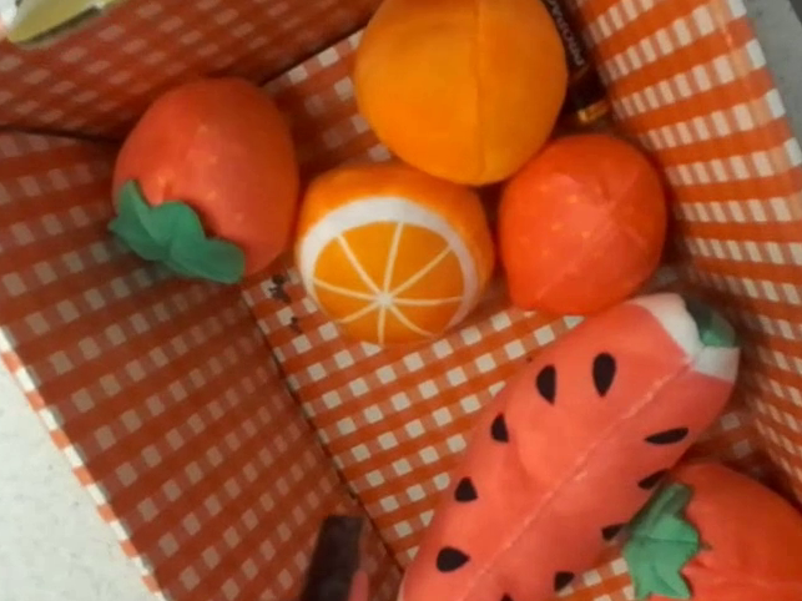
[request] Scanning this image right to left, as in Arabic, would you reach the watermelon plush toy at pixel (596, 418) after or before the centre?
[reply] before
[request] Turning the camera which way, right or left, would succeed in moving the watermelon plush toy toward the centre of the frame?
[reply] right
